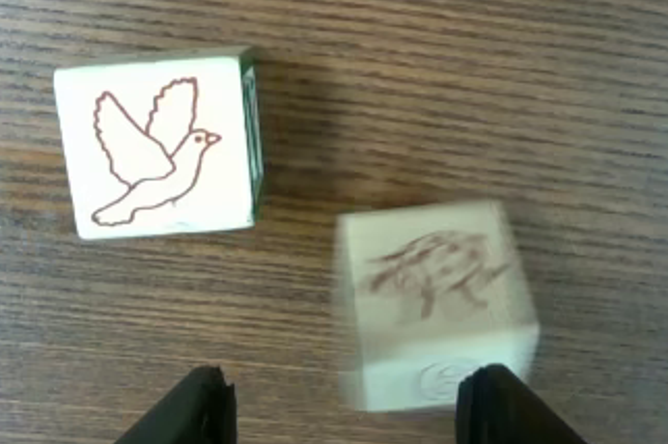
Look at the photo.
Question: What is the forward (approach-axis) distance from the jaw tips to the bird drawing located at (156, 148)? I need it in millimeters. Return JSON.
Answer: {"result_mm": 32}

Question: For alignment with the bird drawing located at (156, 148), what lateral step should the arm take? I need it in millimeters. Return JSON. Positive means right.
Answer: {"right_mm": -33}

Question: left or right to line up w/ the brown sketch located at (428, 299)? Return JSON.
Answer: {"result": "right"}

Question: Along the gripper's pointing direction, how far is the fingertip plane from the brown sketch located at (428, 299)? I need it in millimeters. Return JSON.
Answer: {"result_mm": 30}

